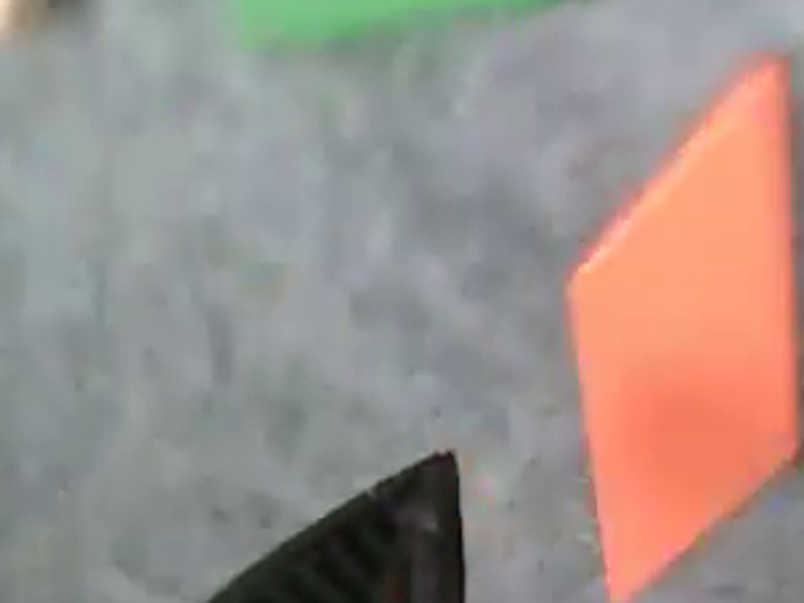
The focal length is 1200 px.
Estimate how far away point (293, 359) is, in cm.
17.2
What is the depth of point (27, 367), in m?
0.179
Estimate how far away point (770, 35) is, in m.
0.143
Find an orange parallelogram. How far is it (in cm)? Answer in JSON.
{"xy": [680, 298], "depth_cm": 14.6}
